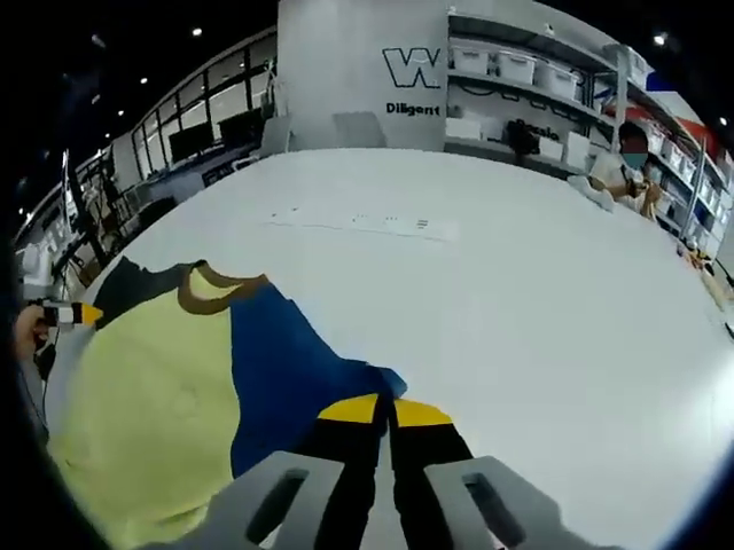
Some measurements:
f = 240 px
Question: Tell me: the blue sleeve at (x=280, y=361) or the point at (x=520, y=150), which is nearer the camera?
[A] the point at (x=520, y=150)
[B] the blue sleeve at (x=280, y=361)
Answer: B

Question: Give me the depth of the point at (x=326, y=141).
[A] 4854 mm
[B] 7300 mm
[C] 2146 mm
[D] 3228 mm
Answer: C

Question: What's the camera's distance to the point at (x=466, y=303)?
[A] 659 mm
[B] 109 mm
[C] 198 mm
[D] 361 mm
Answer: C

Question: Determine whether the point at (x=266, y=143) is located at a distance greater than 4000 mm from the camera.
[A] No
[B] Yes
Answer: A

